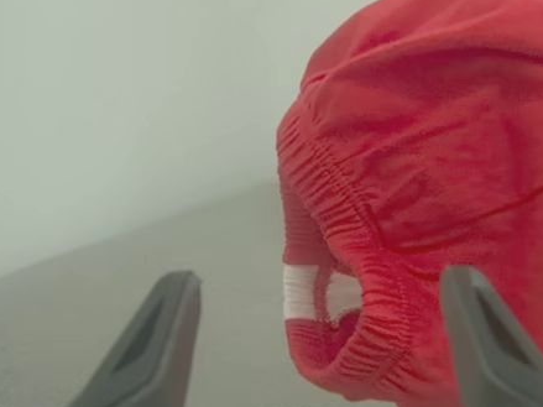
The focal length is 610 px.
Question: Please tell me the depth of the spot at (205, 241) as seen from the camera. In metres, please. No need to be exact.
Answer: 0.73

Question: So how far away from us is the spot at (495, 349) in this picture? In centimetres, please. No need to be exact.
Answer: 8

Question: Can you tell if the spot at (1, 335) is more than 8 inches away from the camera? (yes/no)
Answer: Yes

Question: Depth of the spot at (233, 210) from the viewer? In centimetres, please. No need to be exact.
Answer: 85

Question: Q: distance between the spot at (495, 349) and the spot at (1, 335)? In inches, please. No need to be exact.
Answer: 20

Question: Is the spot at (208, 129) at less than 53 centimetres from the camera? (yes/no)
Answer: No

